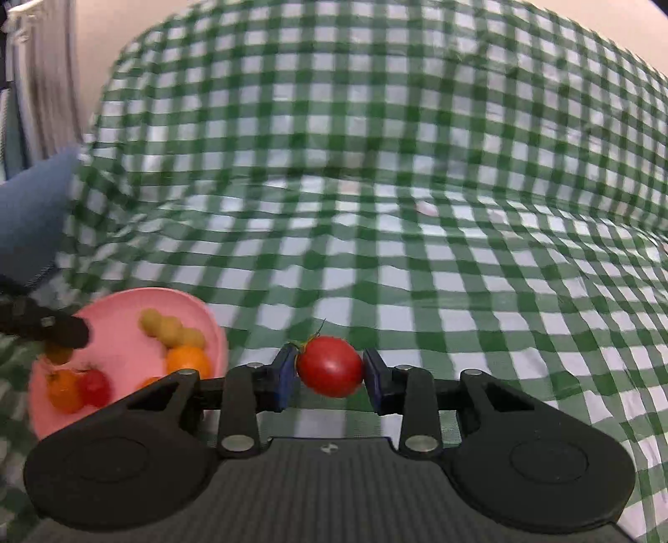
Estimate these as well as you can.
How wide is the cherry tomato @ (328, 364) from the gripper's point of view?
2.9 cm
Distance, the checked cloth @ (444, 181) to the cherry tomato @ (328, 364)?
47.1 cm
